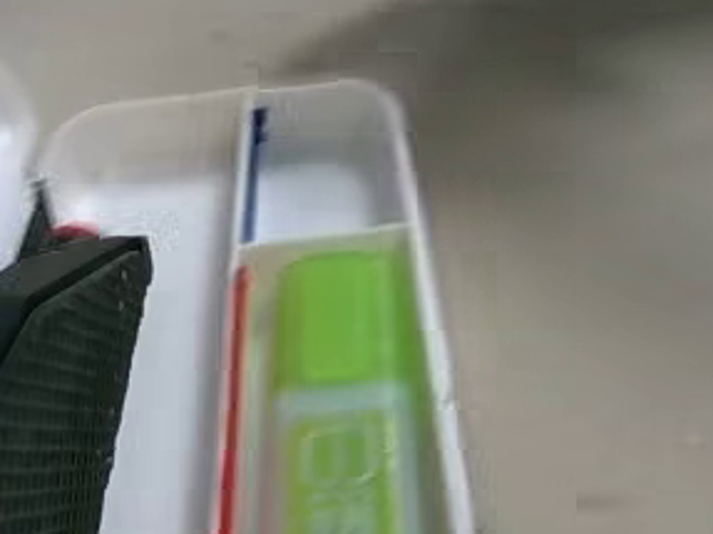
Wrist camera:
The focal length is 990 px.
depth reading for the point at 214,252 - 23.4 cm.
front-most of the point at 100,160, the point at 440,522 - The point at 440,522.
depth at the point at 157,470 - 19.3 cm.
